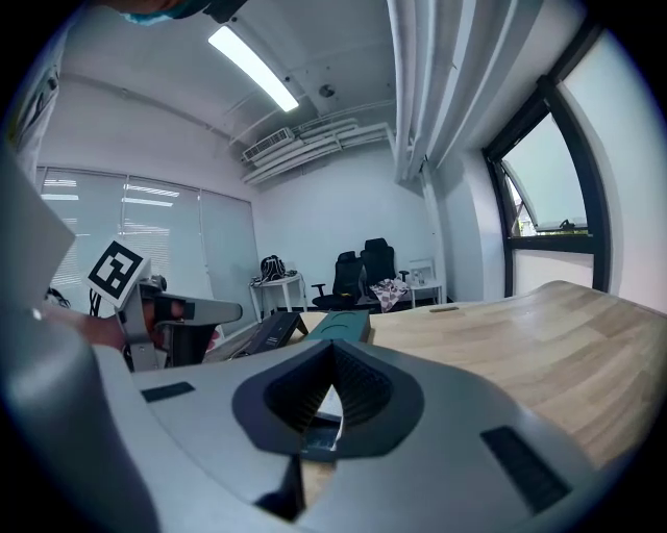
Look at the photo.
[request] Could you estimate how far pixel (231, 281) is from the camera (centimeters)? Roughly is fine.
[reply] about 236 centimetres
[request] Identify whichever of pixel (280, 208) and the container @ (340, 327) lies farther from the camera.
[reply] pixel (280, 208)
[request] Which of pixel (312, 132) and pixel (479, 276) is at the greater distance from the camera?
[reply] pixel (312, 132)
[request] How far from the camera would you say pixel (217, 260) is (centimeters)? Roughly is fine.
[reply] about 214 centimetres
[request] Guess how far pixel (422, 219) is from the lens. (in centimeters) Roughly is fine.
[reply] about 219 centimetres
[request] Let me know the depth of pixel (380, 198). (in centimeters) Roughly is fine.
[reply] about 236 centimetres
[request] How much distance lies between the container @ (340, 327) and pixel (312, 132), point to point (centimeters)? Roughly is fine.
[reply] about 285 centimetres
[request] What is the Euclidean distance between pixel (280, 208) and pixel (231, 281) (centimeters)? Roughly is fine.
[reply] about 164 centimetres
